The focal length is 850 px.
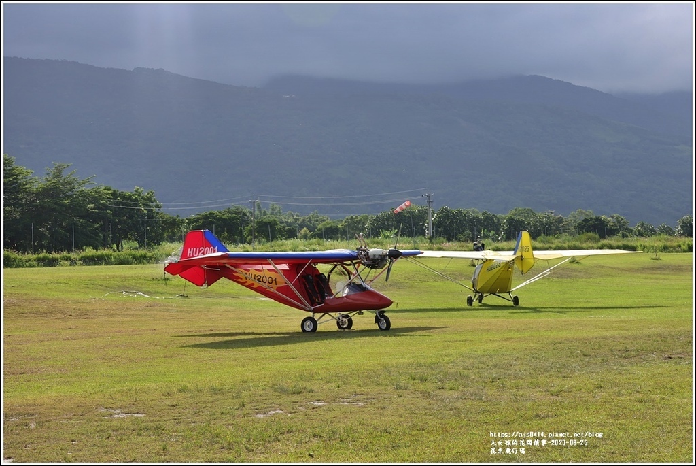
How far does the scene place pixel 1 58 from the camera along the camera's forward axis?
582 inches

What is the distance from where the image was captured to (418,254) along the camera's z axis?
27.7m

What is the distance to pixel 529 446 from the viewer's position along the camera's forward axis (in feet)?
33.8

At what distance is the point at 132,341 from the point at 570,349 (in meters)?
10.7

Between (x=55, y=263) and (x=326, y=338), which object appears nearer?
(x=326, y=338)

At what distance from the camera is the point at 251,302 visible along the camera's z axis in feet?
119

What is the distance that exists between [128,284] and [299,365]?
23.7 metres

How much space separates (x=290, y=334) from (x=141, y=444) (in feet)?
43.7

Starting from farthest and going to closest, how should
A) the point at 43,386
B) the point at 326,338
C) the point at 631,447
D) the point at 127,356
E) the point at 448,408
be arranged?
1. the point at 326,338
2. the point at 127,356
3. the point at 43,386
4. the point at 448,408
5. the point at 631,447

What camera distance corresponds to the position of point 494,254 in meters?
36.2

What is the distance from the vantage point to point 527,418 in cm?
1154

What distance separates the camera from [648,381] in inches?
546

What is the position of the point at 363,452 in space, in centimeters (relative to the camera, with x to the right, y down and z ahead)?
(18, 264, 1027)

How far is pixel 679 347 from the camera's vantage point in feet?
58.2

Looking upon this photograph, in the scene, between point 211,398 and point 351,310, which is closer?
point 211,398

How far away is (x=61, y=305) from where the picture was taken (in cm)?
2989

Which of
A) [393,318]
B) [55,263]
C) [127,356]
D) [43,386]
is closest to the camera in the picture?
[43,386]

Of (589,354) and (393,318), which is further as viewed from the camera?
(393,318)

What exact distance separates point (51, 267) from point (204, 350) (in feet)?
110

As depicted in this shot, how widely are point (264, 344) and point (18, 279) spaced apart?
64.8 feet

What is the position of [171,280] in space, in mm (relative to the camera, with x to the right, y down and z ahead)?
(-8491, 2290, 40969)

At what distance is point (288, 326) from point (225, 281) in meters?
16.9

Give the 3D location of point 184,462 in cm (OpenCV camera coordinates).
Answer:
(-188, 265, 981)
